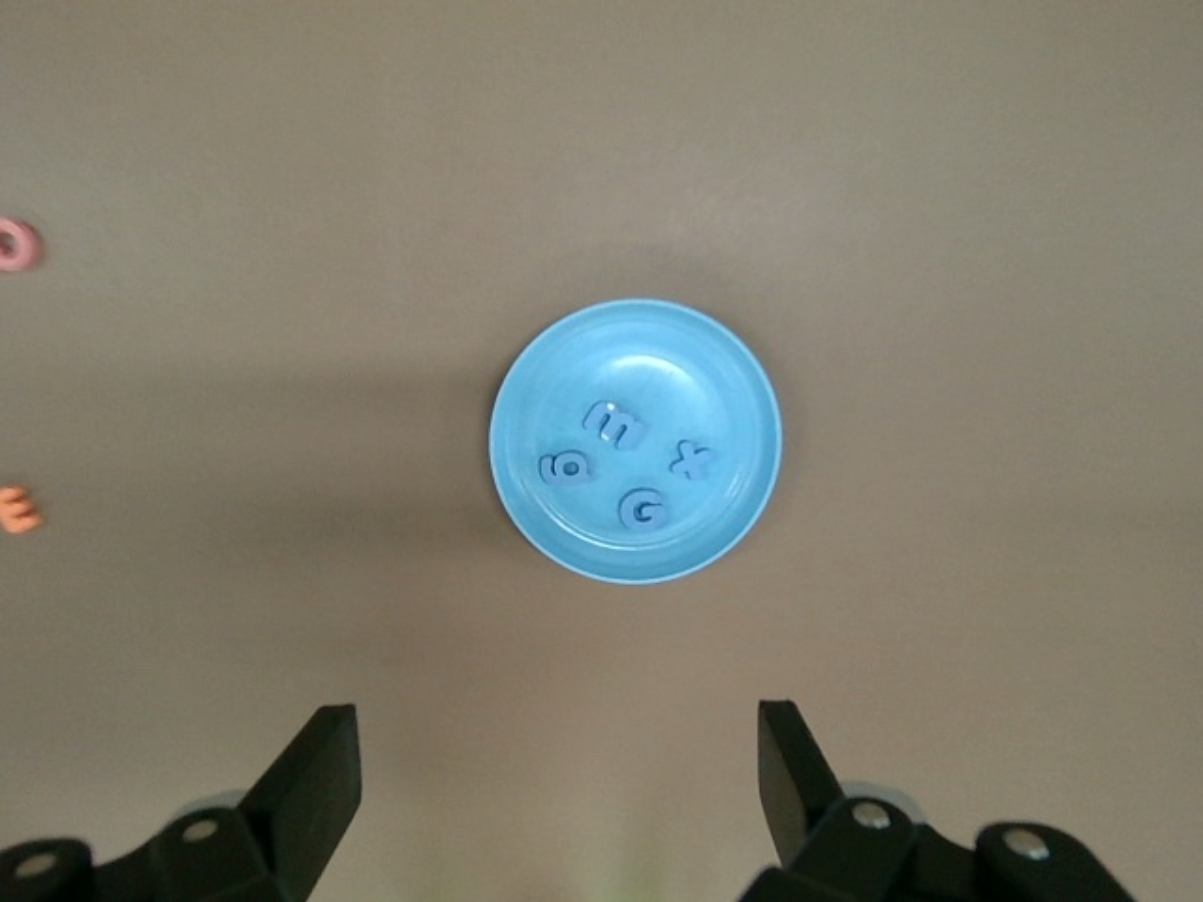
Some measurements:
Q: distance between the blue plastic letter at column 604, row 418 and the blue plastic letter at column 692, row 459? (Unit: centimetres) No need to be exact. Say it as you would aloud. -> seven centimetres
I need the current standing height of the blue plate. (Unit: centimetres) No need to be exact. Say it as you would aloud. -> two centimetres
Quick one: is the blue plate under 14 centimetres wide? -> no
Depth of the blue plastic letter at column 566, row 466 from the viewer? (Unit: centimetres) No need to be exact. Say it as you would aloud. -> fifty-two centimetres
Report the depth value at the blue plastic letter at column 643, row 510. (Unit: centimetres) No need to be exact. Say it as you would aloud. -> fifty-two centimetres
